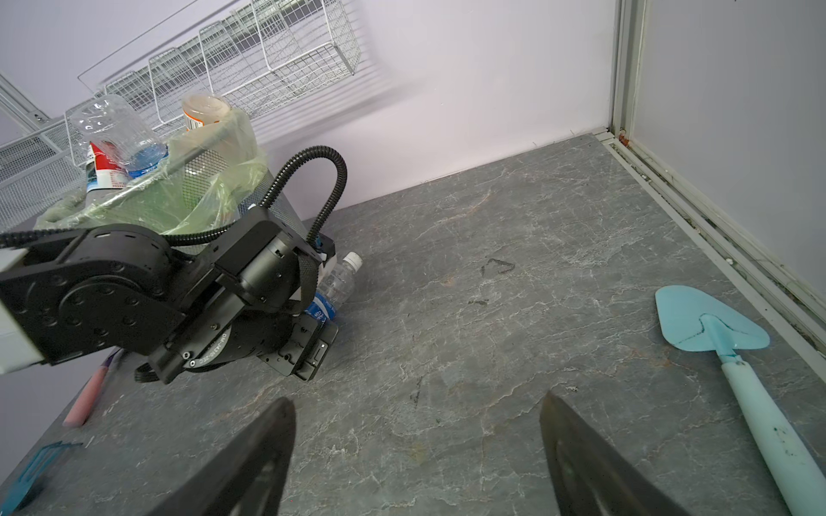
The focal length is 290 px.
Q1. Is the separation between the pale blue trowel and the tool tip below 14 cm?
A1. No.

